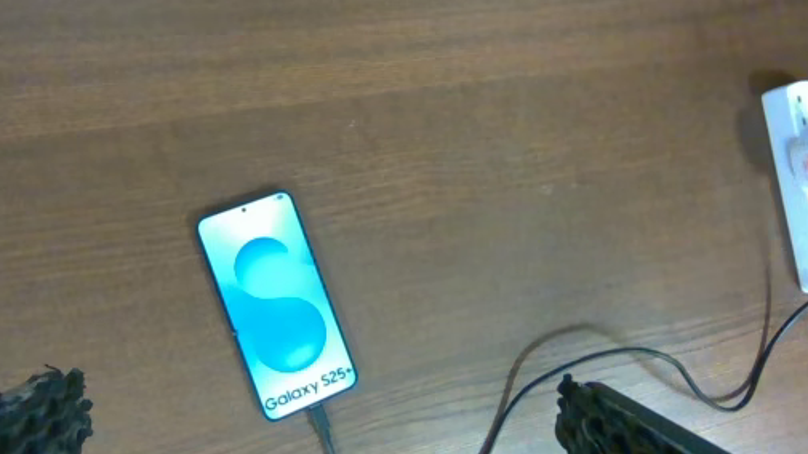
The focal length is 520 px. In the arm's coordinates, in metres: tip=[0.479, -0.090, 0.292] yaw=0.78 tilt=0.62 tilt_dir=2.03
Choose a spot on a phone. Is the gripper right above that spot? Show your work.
Phone: pixel (271, 286)
Where the gripper would land: (243, 317)
Offset right in the picture ~ 0.020 m
Offset up in the picture ~ 0.022 m
Picture right, in the arm's axes = (cos(yaw), sin(yaw)) = (cos(0.78), sin(0.78)) = (0.711, 0.703)
Picture up, in the arm's axes = (-sin(yaw), cos(yaw)) = (-0.703, 0.711)
Move = offset right * picture right + offset up * picture up = 0.020 * (0.711, 0.703) + 0.022 * (-0.703, 0.711) = (-0.001, 0.030) m
Target = tip + move = (0.479, -0.090) + (-0.001, 0.030) = (0.478, -0.060) m
Distance to move = sqrt((-0.001)**2 + 0.030**2) = 0.030 m
Lined up (within 0.02 m)? 0.030 >= 0.02, so no
